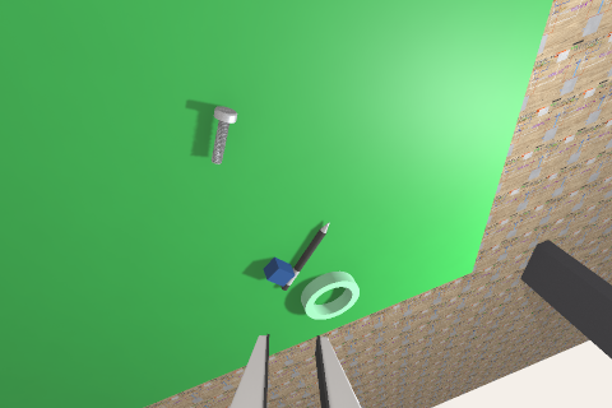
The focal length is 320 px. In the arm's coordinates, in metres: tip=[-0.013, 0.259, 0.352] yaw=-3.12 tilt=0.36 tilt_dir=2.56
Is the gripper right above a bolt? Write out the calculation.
Bolt: at (221, 131)
Going straight down, the gripper lands at: (211, 120)
Gap right in the picture ≈ 0.007 m
Gap up in the picture ≈ -0.007 m
Picture right, in the arm's axes = (cos(yaw), sin(yaw)) = (cos(-3.12), sin(-3.12)) = (-1.000, -0.022)
Picture up, in the arm's axes = (-sin(yaw), cos(yaw)) = (0.022, -1.000)
Move = gap right × picture right + gap up × picture up = 0.007 × (-1.000, -0.022) + (-0.007) × (0.022, -1.000) = (-0.007, 0.007) m
New position = tip + move = (-0.013, 0.259) + (-0.007, 0.007) = (-0.020, 0.266) m
Length of the move = √((-0.007)² + 0.007²) = 0.010 m
Lined up (within 0.02 m)? 0.010 < 0.02, so yes
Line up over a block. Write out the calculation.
Block: at (278, 272)
Going straight down, the gripper lands at: (211, 120)
Gap right in the picture ≈ 0.071 m
Gap up in the picture ≈ -0.228 m
Picture right, in the arm's axes = (cos(yaw), sin(yaw)) = (cos(-3.12), sin(-3.12)) = (-1.000, -0.022)
Picture up, in the arm's axes = (-sin(yaw), cos(yaw)) = (0.022, -1.000)
Move = gap right × picture right + gap up × picture up = 0.071 × (-1.000, -0.022) + (-0.228) × (0.022, -1.000) = (-0.076, 0.226) m
New position = tip + move = (-0.013, 0.259) + (-0.076, 0.226) = (-0.089, 0.485) m
Length of the move = √((-0.076)² + 0.226²) = 0.238 m
Already lined up (within 0.02 m)? 0.238 ≥ 0.02, so no
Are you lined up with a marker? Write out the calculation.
Marker: at (307, 254)
Going straight down, the gripper lands at: (211, 120)
Gap right in the picture ≈ 0.122 m
Gap up in the picture ≈ -0.216 m
Picture right, in the arm's axes = (cos(yaw), sin(yaw)) = (cos(-3.12), sin(-3.12)) = (-1.000, -0.022)
Picture up, in the arm's axes = (-sin(yaw), cos(yaw)) = (0.022, -1.000)
Move = gap right × picture right + gap up × picture up = 0.122 × (-1.000, -0.022) + (-0.216) × (0.022, -1.000) = (-0.127, 0.213) m
New position = tip + move = (-0.013, 0.259) + (-0.127, 0.213) = (-0.140, 0.472) m
Length of the move = √((-0.127)² + 0.213²) = 0.248 m
Lined up (within 0.02 m)? 0.248 ≥ 0.02, so no
